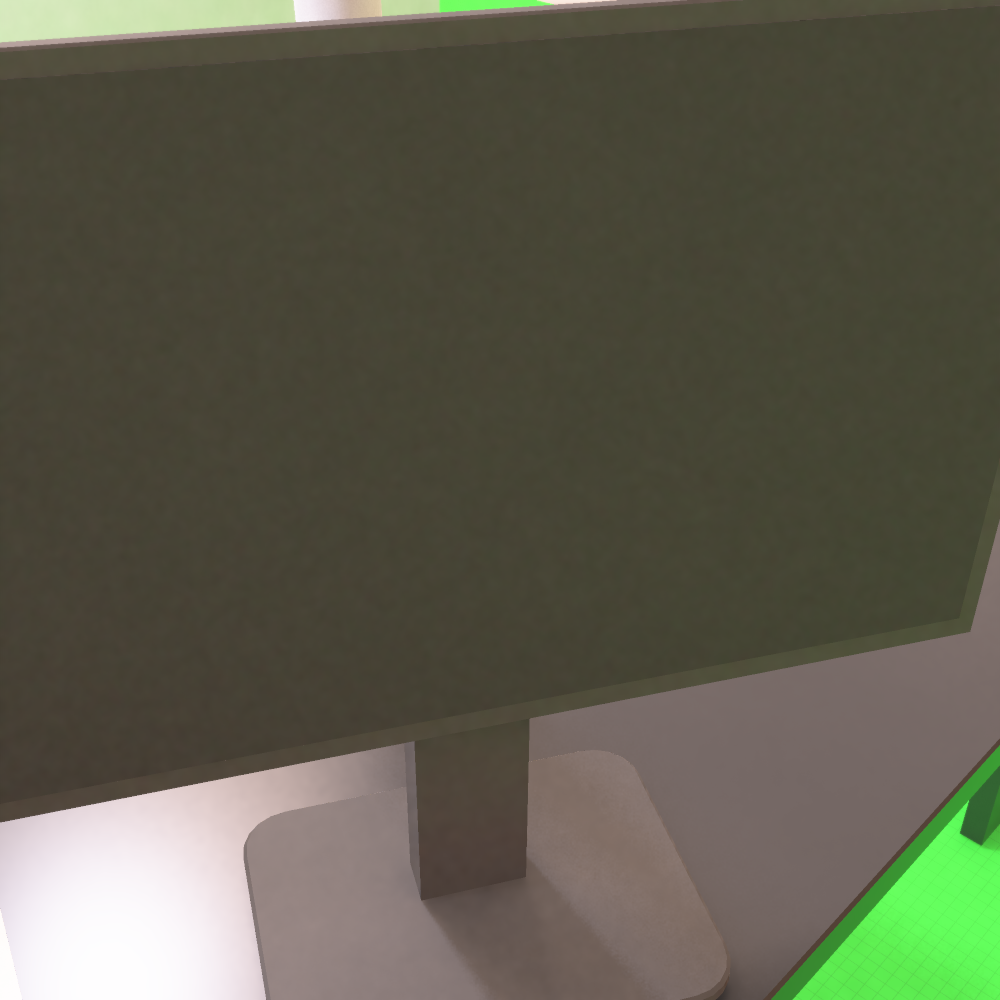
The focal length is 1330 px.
Looking at this photo, what's the depth of point (379, 509) (cm)?
52.0
Does point (578, 792) or point (639, 441) sit farther from the camera?
point (578, 792)
What's the distance from my viewpoint to point (444, 482) (cm)?
52.2
What's the z-distance of point (287, 946) from the camera (cm)?
64.7
Estimate the distance from the camera to point (547, 912). (in cm)
66.4
how far apart point (379, 509) and point (444, 482)
(in cm)
2.7
How far off is point (960, 331) from whoever took this picture (cm)?
55.2
